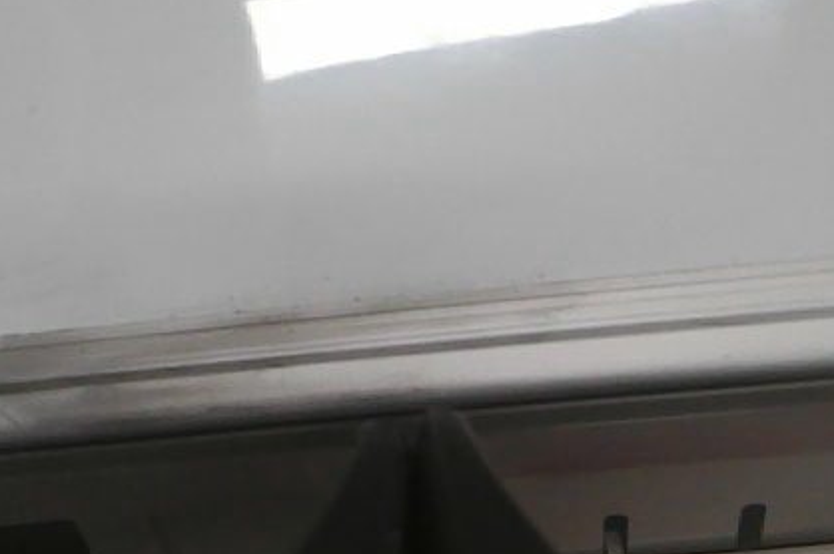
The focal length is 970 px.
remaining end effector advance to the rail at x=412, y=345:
6.2 centimetres
